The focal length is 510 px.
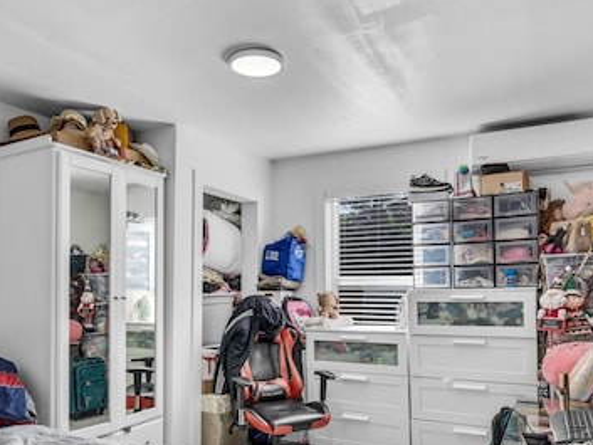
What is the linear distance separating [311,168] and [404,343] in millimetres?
1876

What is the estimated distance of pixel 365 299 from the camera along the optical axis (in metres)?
4.63

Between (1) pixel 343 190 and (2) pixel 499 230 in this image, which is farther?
(1) pixel 343 190

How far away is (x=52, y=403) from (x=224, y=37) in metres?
2.20

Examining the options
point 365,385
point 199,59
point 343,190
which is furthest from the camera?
point 343,190

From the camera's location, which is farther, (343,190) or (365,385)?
(343,190)

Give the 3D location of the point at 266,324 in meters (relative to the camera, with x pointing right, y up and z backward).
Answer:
(-0.24, -0.81, -3.96)

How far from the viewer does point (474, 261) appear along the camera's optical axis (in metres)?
3.89

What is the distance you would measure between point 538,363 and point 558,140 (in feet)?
4.99

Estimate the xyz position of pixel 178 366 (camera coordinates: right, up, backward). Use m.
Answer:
(-0.87, -1.07, -3.66)

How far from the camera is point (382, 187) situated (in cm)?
452

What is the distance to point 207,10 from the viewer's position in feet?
7.48

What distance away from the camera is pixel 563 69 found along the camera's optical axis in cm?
299

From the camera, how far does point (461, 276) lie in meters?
3.93

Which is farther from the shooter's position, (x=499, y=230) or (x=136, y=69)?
(x=499, y=230)

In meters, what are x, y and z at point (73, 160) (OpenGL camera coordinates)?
(-1.34, 0.36, -3.06)

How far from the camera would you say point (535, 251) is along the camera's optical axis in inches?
147

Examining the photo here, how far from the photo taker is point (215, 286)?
4454 mm

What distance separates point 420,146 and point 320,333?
176 centimetres

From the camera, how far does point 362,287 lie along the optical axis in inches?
183

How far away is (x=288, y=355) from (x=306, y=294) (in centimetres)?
85

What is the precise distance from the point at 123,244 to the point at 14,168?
774 mm

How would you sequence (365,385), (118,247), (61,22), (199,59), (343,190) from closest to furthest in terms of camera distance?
1. (61,22)
2. (199,59)
3. (118,247)
4. (365,385)
5. (343,190)
